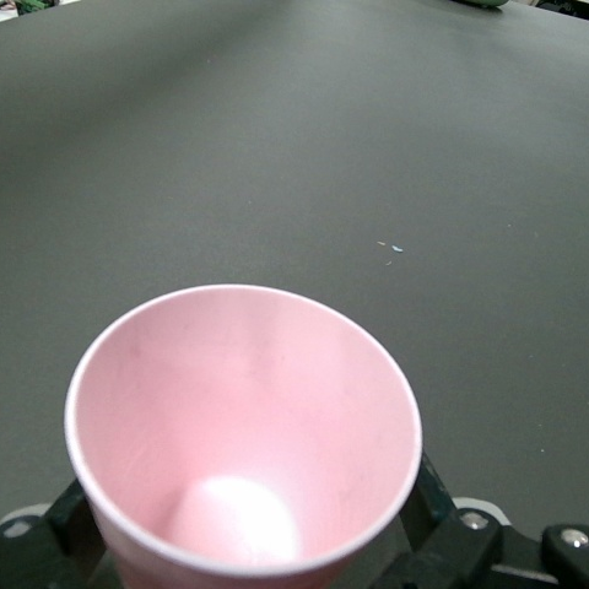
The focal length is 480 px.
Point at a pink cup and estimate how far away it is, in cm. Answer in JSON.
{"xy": [243, 428], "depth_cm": 15.4}
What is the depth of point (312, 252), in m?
0.286
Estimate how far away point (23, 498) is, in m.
0.155
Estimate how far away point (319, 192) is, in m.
0.341
